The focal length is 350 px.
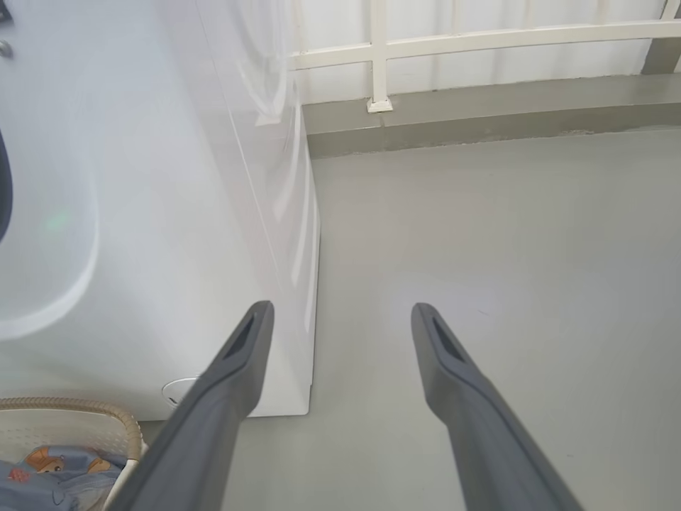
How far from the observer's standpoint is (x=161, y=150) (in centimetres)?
18.9

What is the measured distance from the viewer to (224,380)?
0.242ft

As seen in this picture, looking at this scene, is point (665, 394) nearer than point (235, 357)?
No

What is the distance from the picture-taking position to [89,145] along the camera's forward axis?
0.190m

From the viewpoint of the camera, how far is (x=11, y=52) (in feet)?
0.546

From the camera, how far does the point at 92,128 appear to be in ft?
0.592

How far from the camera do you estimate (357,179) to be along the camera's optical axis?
87.0 centimetres

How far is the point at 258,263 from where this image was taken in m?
0.262

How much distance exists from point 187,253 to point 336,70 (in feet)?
2.934

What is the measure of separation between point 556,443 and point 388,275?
0.328m

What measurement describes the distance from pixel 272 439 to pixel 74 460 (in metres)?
0.226

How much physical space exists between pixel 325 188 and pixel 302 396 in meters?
0.559

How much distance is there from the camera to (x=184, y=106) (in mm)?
174

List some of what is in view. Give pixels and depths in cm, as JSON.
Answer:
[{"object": "white railing", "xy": [516, 35], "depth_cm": 88.0}, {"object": "low kerb", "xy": [516, 113], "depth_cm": 92.8}]

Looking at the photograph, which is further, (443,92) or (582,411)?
(443,92)

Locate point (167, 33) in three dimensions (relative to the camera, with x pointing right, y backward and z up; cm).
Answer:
(-7.8, -15.3, 10.0)

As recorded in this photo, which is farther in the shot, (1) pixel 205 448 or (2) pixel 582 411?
(2) pixel 582 411

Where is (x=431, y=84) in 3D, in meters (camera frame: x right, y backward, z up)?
(0.278, -1.072, 0.522)
